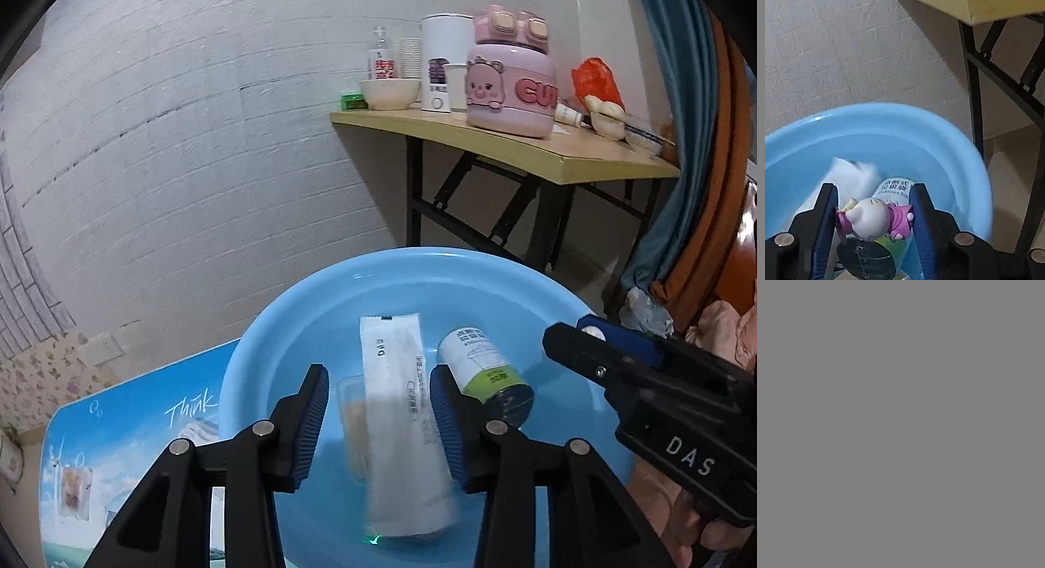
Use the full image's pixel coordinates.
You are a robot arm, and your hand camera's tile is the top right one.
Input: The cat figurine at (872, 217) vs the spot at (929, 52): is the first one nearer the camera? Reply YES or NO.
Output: YES
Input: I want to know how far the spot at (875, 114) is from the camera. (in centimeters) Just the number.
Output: 25.4
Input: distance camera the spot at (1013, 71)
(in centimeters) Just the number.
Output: 82.6
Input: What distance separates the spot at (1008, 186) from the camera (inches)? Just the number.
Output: 35.3
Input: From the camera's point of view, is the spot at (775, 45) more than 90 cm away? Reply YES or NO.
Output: NO
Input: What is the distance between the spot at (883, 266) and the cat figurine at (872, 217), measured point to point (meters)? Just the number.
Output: 0.079
